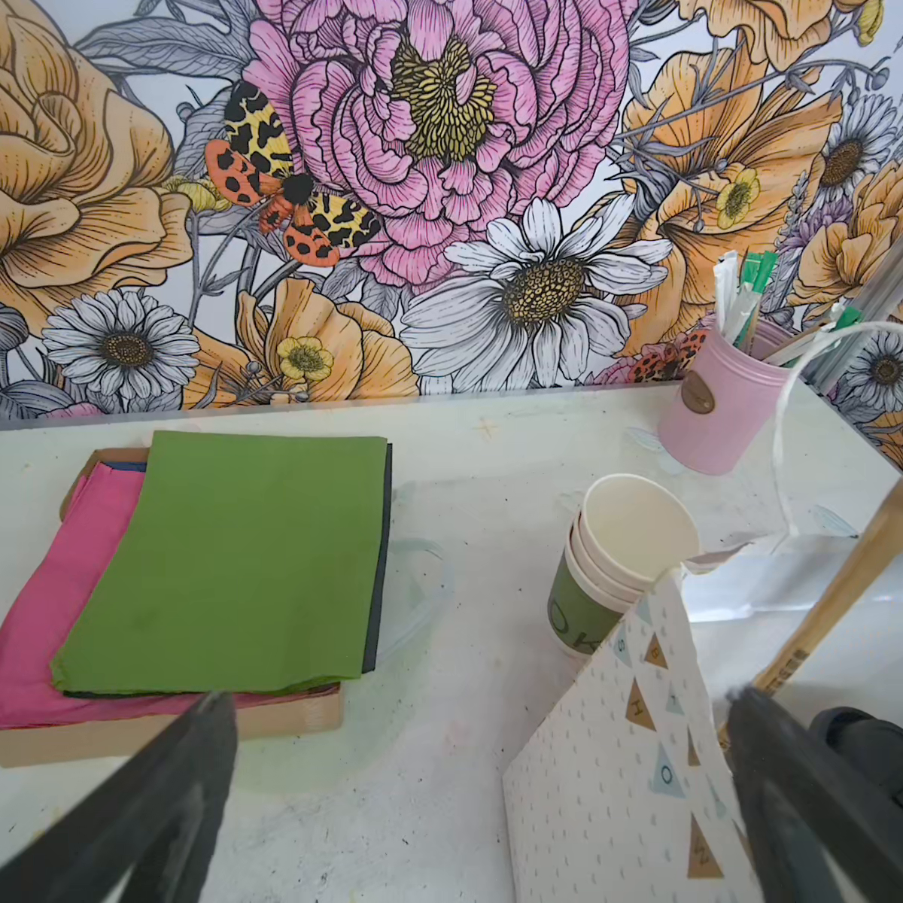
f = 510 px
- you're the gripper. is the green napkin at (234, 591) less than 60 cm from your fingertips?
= yes
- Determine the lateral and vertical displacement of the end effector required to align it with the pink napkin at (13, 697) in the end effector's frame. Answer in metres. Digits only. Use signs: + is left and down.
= +0.278, +0.179
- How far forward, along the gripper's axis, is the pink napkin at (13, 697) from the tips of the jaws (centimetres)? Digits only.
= 14.6
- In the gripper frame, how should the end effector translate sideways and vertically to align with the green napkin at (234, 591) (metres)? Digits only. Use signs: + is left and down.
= +0.178, +0.173
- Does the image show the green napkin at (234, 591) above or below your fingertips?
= above
